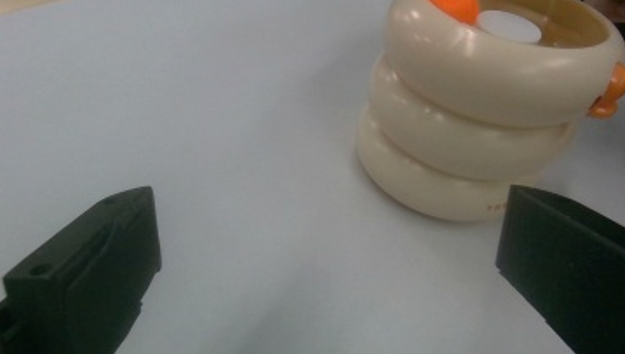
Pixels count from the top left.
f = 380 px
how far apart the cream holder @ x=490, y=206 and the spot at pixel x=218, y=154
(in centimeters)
Around 15.2cm.
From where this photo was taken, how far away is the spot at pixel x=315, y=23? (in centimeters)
I'd estimate 35.7cm.
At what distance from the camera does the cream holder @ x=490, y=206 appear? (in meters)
Its depth is about 0.193m.
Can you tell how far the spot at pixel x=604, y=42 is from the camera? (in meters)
Maybe 0.157m.
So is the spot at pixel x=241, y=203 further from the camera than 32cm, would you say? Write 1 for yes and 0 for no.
0
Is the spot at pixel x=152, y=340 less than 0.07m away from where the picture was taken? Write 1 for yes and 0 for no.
0
